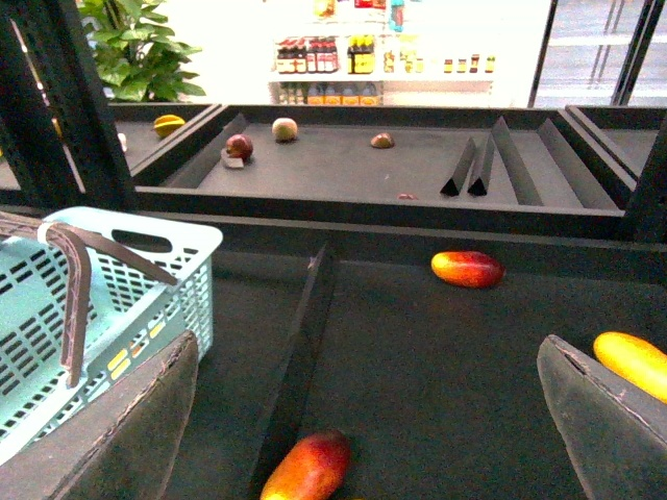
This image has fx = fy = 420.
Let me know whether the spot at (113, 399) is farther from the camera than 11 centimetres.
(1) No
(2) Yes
(1)
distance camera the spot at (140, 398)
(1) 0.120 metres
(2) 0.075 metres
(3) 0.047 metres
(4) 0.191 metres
(2)
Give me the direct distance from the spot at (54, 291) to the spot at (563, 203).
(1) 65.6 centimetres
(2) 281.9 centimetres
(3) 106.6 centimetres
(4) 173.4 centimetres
(3)
